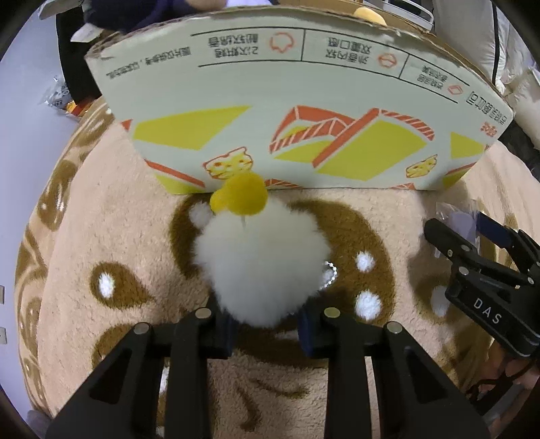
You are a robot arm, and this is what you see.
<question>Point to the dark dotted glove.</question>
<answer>Not visible</answer>
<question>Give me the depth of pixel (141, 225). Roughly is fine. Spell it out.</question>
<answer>Five inches</answer>
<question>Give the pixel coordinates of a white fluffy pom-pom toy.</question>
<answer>(261, 263)</answer>
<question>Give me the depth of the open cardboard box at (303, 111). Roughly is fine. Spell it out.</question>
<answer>Three inches</answer>
